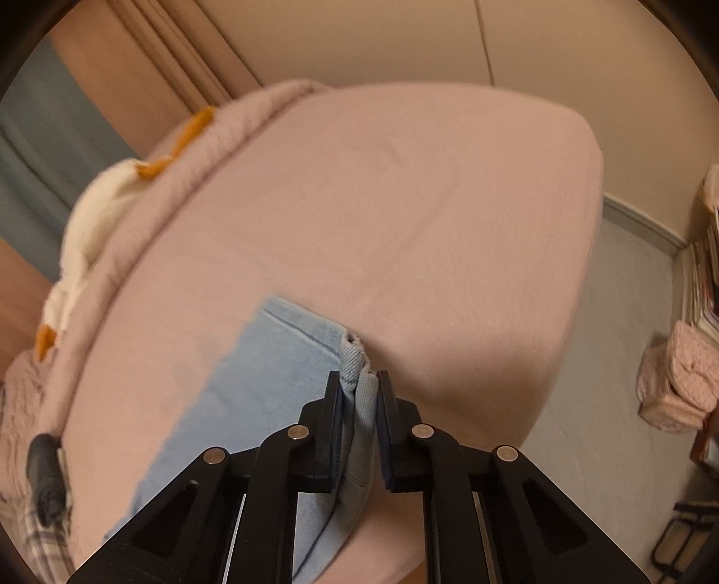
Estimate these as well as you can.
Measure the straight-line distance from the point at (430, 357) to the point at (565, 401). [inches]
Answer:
24.1 inches
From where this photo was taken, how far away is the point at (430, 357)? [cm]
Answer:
15.9 centimetres
